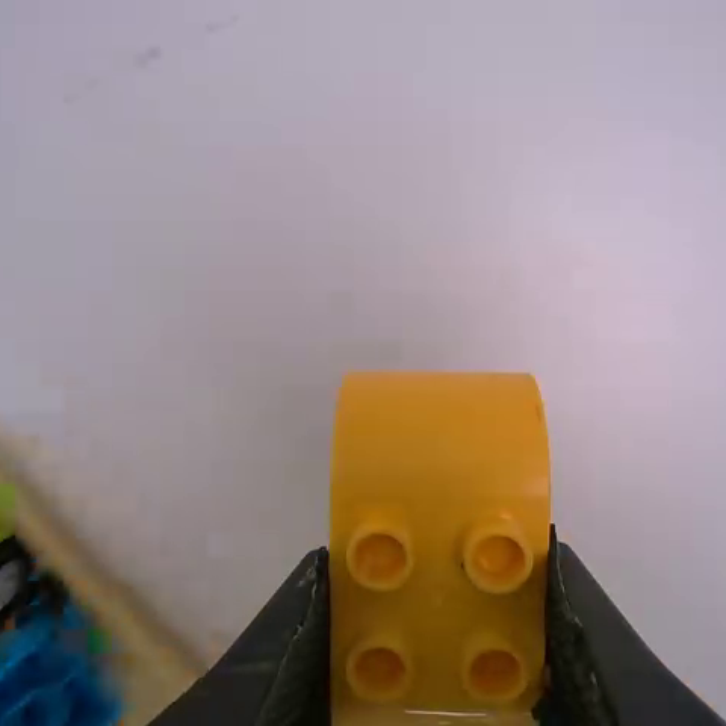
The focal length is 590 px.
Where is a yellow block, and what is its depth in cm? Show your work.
Location: (440, 460)
Opposite edges: (330, 548), (546, 548)
Span in pixels = 546 - 330 = 216 px
Actual span ≈ 3.0 cm
Depth = focal length * actual span / span in pixels = 590 * 3.0 / 216 = 8.2 cm
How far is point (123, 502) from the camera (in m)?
0.176
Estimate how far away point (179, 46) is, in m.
0.165
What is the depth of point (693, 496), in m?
0.162
